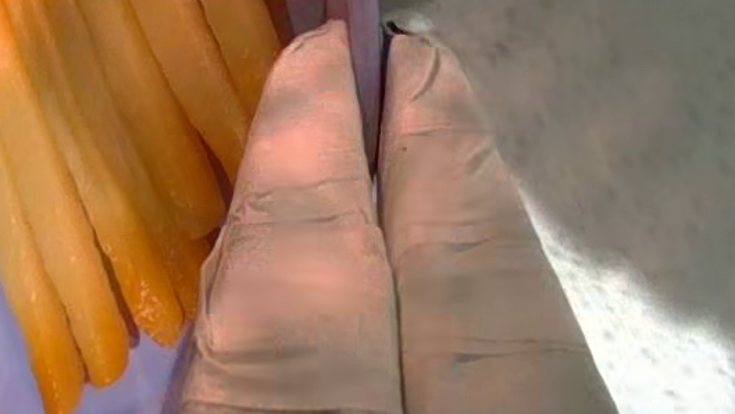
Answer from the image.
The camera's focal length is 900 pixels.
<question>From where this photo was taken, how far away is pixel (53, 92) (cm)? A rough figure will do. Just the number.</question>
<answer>15</answer>
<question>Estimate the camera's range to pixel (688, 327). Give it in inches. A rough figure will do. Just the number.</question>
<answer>11</answer>
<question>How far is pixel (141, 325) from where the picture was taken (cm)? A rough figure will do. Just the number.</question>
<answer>16</answer>
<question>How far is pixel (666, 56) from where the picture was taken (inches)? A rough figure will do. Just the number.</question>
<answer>10</answer>
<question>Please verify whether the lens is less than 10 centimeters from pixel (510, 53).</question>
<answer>No.</answer>
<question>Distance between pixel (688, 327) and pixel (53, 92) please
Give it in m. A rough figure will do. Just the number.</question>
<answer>0.19</answer>
